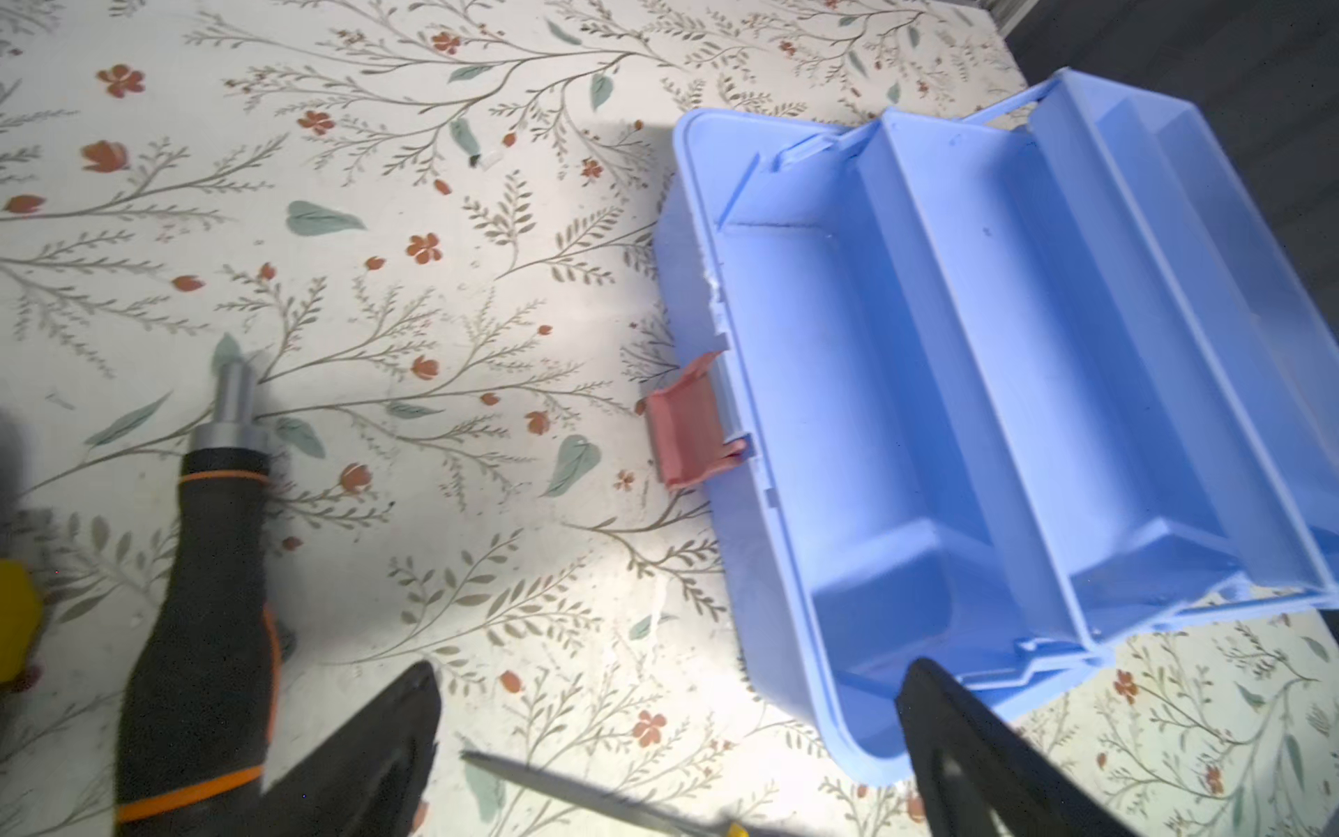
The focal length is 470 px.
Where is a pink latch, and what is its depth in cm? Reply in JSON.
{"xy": [694, 455], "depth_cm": 22.1}
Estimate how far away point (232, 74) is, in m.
0.230
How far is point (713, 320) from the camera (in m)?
0.192
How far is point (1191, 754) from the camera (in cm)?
29.7
